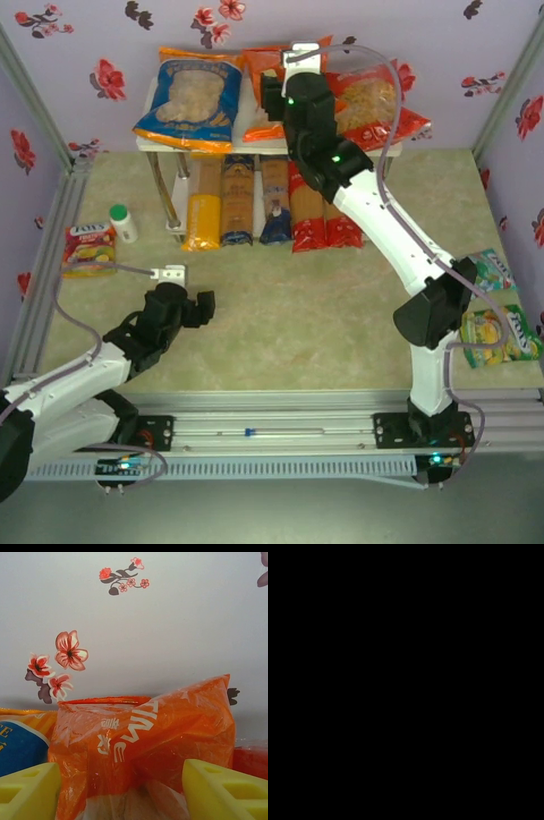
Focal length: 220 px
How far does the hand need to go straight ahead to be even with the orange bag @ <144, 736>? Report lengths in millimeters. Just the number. 39
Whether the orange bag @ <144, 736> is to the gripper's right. yes
